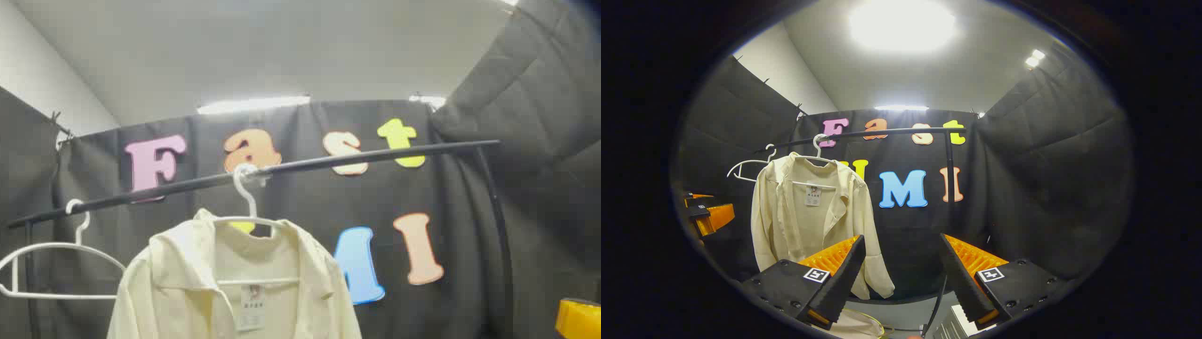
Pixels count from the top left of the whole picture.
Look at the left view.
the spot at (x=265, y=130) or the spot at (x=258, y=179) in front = spot at (x=258, y=179)
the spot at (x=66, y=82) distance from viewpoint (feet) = 6.3
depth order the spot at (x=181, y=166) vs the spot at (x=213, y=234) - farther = spot at (x=181, y=166)
